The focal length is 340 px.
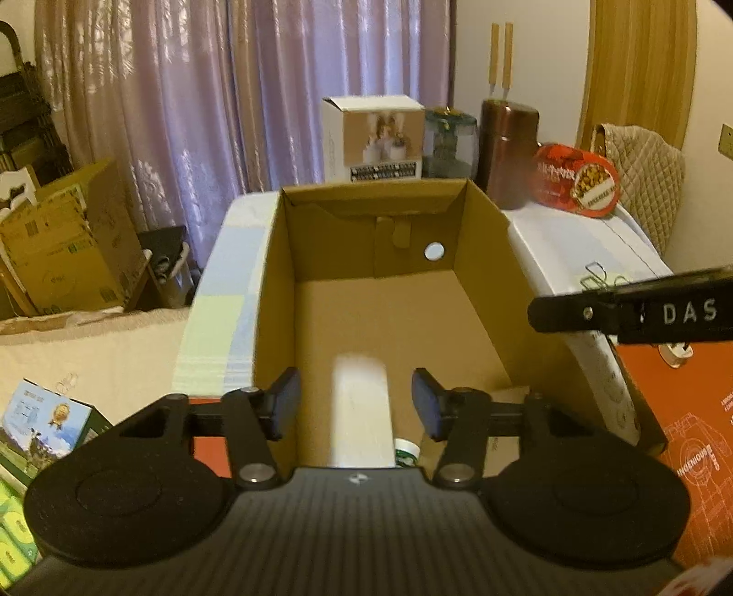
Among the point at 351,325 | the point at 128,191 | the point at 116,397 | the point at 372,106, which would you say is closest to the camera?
the point at 351,325

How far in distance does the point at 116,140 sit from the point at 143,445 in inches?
65.58

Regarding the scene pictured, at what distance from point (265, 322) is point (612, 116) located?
88.1cm

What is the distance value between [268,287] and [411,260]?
0.228m

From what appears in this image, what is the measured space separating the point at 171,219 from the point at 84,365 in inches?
40.69

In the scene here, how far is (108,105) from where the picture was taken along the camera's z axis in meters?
1.033

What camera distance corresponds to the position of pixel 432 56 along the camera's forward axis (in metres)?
1.162

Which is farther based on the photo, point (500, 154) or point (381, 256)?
point (500, 154)

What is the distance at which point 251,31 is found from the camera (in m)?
0.964

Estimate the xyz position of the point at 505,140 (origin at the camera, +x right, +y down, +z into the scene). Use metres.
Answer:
(0.255, -0.262, 0.516)

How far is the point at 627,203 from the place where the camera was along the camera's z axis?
644 millimetres

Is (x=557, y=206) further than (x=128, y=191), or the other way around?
(x=128, y=191)

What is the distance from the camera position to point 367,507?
0.170 feet

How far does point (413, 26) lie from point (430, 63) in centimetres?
18.0

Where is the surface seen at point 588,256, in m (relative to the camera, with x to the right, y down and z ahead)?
(0.382, -0.059, 0.477)

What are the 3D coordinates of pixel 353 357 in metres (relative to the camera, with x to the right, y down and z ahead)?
(-0.005, 0.066, 0.340)

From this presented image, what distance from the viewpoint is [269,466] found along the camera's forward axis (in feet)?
0.206

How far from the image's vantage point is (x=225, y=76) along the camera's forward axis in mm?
1087

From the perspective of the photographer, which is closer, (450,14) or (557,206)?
(557,206)

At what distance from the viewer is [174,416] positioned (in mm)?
79

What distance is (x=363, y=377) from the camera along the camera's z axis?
32.1cm

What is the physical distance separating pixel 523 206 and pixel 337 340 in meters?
0.470

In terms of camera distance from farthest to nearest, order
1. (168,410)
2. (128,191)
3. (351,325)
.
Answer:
(128,191)
(351,325)
(168,410)
